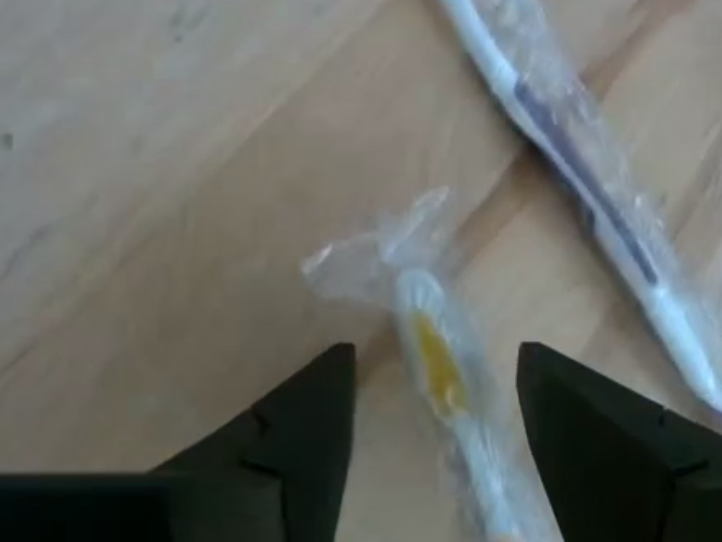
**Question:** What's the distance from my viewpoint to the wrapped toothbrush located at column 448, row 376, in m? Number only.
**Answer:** 0.116

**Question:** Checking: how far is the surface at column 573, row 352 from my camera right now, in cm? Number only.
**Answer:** 12.9

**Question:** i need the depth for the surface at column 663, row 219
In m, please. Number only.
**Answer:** 0.142

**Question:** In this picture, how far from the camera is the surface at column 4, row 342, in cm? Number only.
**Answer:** 8.7

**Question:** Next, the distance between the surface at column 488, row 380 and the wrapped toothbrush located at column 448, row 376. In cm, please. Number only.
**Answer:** 1.1

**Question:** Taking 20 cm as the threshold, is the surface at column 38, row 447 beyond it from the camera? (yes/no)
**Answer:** No.

